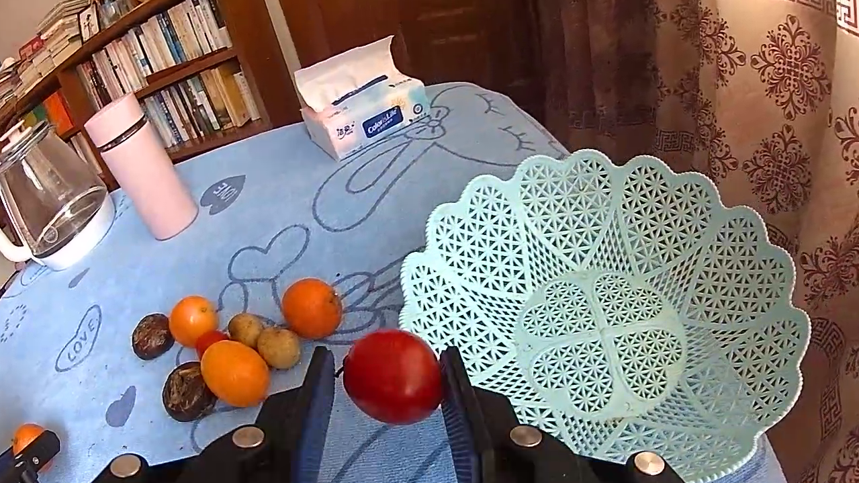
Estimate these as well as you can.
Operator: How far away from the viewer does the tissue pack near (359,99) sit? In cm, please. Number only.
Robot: 42.8
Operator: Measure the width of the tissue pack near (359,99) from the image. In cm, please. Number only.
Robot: 13.1
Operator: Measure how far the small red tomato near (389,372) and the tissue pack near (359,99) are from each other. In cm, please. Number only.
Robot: 38.0
